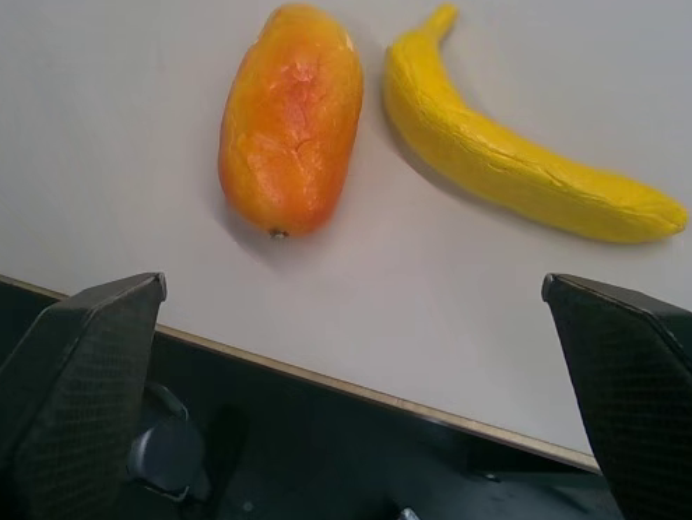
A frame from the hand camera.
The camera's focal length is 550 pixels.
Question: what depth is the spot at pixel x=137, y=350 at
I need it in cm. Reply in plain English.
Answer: The estimated depth of the spot at pixel x=137, y=350 from the camera is 8.7 cm.

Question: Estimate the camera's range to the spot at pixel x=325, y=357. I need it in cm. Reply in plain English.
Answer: Looking through the camera, the spot at pixel x=325, y=357 is about 22.0 cm away.

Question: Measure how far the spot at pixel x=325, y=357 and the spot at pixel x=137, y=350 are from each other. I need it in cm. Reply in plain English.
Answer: The vector from the spot at pixel x=325, y=357 to the spot at pixel x=137, y=350 has a length of 13.7 cm.

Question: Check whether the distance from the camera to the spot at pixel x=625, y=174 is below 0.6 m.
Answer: Yes

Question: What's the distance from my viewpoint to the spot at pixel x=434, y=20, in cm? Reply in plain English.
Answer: Looking through the camera, the spot at pixel x=434, y=20 is about 25.9 cm away.

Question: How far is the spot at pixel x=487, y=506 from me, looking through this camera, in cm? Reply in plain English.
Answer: Measured from the camera, the spot at pixel x=487, y=506 is 86.1 cm away.

